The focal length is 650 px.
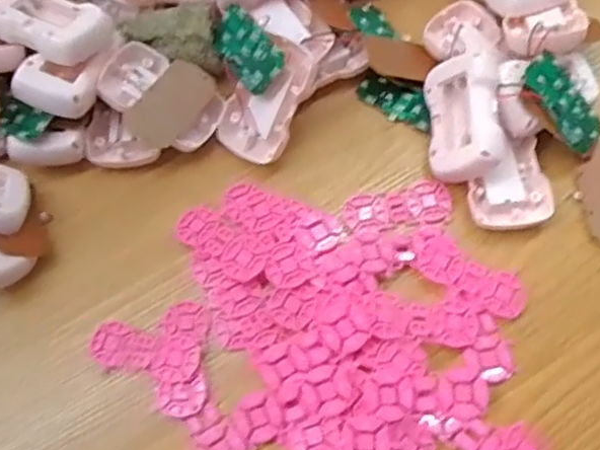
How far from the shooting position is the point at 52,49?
43.3cm

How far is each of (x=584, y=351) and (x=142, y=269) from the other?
299 millimetres

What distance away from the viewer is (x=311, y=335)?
0.413 meters

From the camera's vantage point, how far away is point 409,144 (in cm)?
48.2

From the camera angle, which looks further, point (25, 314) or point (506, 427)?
point (25, 314)

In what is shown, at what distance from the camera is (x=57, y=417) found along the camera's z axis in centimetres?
41.4

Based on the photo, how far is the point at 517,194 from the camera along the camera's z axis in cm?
45.6

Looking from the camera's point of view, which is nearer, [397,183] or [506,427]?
[506,427]

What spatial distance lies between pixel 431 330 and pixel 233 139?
7.72 inches

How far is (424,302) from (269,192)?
13.2cm

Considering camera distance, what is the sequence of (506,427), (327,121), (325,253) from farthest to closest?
1. (327,121)
2. (325,253)
3. (506,427)

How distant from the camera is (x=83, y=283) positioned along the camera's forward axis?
1.464ft

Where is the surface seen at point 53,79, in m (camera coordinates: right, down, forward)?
(-0.172, -0.101, 0.445)

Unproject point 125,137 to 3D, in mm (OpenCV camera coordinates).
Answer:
(-127, -64, 465)

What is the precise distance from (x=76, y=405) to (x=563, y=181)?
1.204 feet

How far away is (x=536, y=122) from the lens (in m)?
0.448

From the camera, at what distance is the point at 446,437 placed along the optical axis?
1.316 ft

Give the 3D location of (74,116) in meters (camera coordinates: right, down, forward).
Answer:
(-0.157, -0.076, 0.445)

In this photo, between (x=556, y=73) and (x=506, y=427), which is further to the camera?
(x=556, y=73)

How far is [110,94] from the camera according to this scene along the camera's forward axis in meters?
0.457

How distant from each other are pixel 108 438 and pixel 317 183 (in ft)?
0.722

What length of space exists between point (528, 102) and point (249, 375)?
260 mm

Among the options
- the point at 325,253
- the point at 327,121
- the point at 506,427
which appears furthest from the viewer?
the point at 327,121
